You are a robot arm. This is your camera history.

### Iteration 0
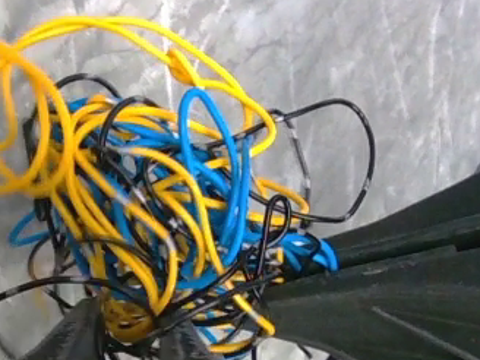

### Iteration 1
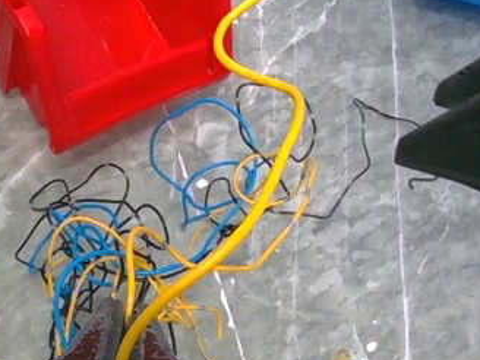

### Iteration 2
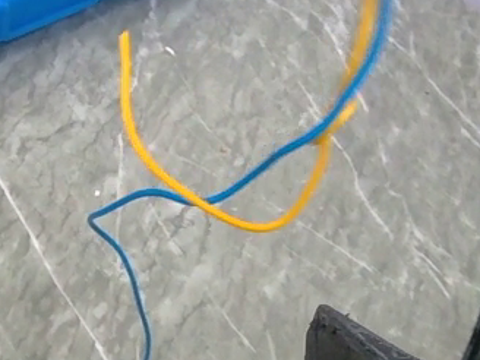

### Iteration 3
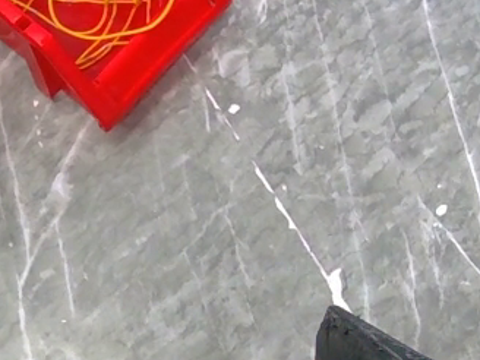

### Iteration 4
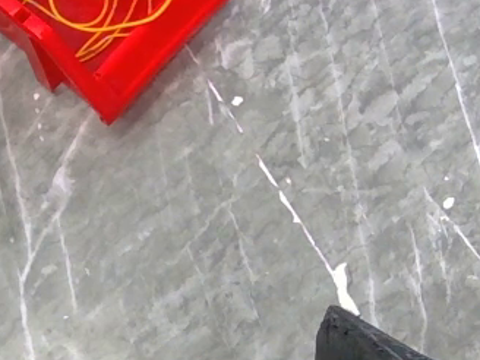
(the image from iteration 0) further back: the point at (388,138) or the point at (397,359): the point at (388,138)
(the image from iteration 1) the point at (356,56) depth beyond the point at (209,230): 99 mm
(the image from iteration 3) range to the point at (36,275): 364 mm
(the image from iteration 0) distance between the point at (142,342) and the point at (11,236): 66 mm
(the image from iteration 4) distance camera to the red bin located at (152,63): 379 mm
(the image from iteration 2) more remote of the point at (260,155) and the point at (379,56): the point at (379,56)
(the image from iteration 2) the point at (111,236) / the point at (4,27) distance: 138 mm
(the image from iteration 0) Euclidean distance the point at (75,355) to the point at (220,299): 57 mm
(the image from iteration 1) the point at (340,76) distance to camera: 457 mm
